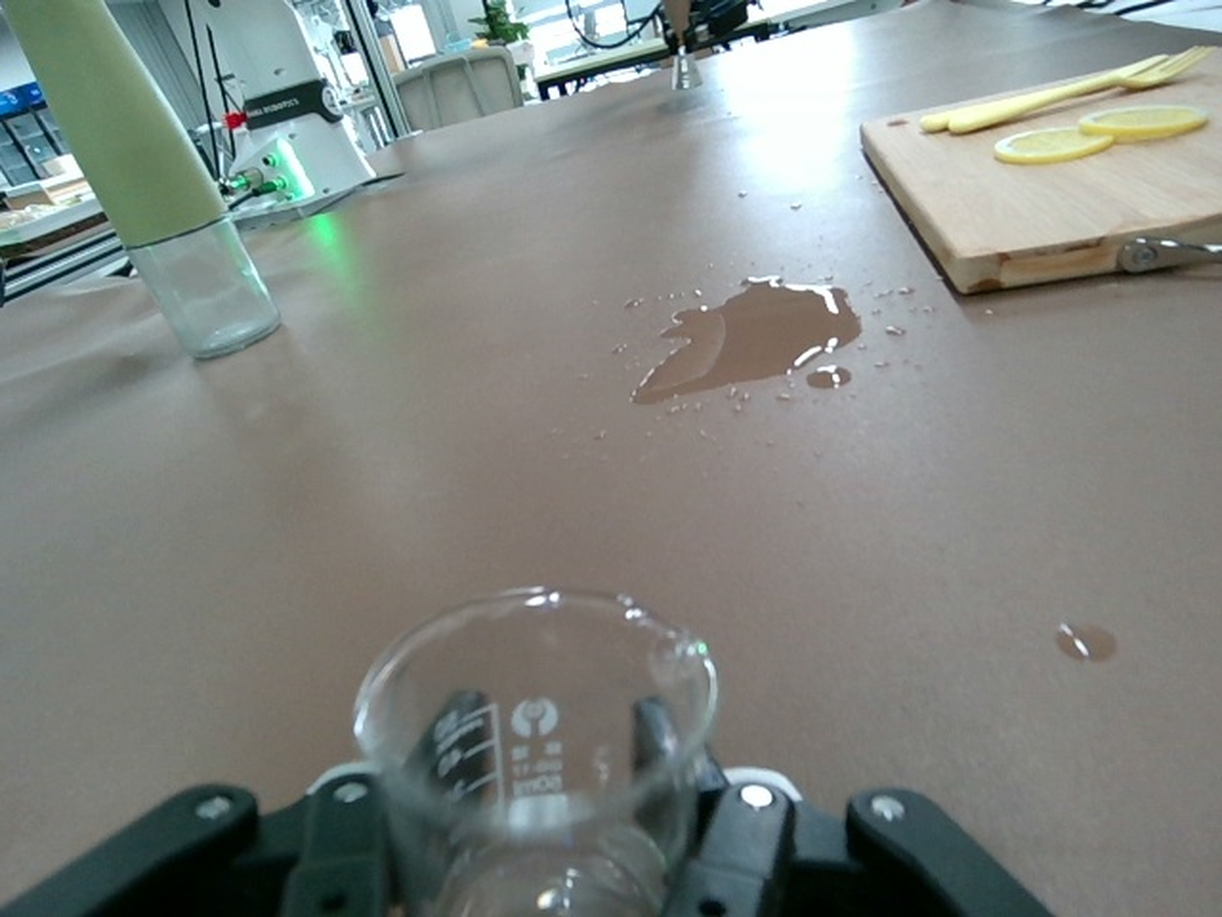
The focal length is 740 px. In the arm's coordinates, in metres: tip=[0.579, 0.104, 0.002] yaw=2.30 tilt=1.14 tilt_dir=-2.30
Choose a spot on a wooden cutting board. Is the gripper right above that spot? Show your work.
Wooden cutting board: pixel (1032, 214)
Spot straight below the gripper: (567, 731)
Offset right in the image ≈ 0.211 m
Offset up in the image ≈ 0.233 m
Image right, in the arm's axes = (cos(yaw), sin(yaw)) = (cos(2.30), sin(2.30)) = (-0.666, 0.746)
Image up, in the arm's axes = (-sin(yaw), cos(yaw)) = (-0.746, -0.666)
Move = offset right * image right + offset up * image up = 0.211 * (-0.666, 0.746) + 0.233 * (-0.746, -0.666) = (-0.314, 0.002) m
New position = tip + move = (0.579, 0.104) + (-0.314, 0.002) = (0.265, 0.106) m
Length of the move = sqrt((-0.314)^2 + 0.002^2) = 0.314 m
Lined up (within 0.02 m)? 0.314 >= 0.02, so no
